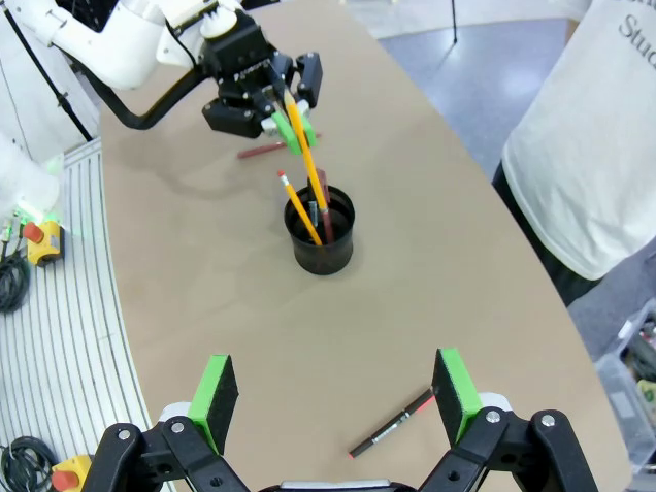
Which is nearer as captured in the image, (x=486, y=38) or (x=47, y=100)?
(x=47, y=100)

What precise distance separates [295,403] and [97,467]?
391 mm

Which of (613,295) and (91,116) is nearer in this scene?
(613,295)

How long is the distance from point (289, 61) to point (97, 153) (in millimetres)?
691

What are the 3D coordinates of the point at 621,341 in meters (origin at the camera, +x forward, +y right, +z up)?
(1.195, 1.237, -0.396)

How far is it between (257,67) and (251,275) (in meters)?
0.279

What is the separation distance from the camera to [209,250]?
529 mm

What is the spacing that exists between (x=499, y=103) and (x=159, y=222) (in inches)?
78.62

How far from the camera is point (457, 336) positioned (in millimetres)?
465

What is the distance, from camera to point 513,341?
0.457 m

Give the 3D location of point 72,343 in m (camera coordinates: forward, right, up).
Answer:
(0.606, -0.508, -0.192)

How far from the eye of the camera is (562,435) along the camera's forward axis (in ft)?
0.243

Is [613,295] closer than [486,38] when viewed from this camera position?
Yes

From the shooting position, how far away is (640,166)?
1.320 ft

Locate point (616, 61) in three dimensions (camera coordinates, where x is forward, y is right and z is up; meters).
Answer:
(0.371, 0.410, 0.266)

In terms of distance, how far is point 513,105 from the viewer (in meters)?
1.891

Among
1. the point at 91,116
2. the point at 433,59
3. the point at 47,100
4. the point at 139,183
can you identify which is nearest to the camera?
the point at 139,183

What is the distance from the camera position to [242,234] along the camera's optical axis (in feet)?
1.763

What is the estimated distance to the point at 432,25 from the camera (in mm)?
2213

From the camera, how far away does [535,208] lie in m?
0.637

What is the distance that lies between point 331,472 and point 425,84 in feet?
6.718

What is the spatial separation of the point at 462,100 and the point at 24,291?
6.965 feet

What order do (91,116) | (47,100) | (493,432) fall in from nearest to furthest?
(493,432), (47,100), (91,116)
